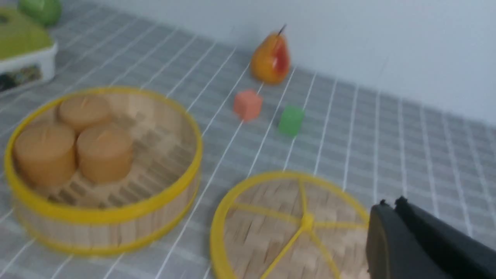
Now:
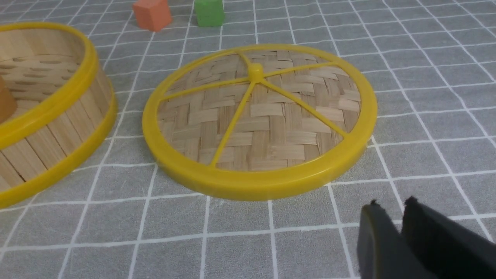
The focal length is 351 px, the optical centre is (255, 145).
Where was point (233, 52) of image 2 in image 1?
[295, 178]
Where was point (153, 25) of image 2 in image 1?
[244, 115]
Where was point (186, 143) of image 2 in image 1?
[239, 259]
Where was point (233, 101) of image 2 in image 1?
[282, 238]
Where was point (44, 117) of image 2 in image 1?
[154, 207]
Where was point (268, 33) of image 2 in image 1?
[326, 164]
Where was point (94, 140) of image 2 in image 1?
[174, 220]
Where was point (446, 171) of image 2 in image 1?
out of view
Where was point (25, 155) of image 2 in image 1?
[131, 227]
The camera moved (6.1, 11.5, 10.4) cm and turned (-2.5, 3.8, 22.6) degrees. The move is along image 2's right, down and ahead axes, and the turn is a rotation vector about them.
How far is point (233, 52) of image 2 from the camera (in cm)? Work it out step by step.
Match in image 1: (295, 178)
Lens distortion: small
Corrected for the turn = (295, 178) rotated by (2.5, -3.8, -22.6) degrees = (279, 150)
Shift in y = 150 − 52 = 98 px
Pixels from centre = 150 − 145 = 5 px
Depth = (focal length × move down − pixels from centre × move ahead) ÷ shift = (351 × 11.5 − 5 × 10.4) ÷ 98 = (4036.5 − 52) ÷ 98 = 3984.5 ÷ 98 = 40.7 cm
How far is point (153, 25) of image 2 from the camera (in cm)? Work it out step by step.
Match in image 1: (244, 115)
Lens distortion: small
Corrected for the turn = (244, 115) rotated by (2.5, -3.8, -22.6) degrees = (207, 111)
Shift in y = 111 − 25 = 86 px
Pixels from centre = 111 − 145 = -34 px
Depth = (focal length × move down − pixels from centre × move ahead) ÷ shift = (351 × 11.5 − (-34) × 10.4) ÷ 86 = (4036.5 − (-353.6)) ÷ 86 = 4390.1 ÷ 86 = 51.0 cm
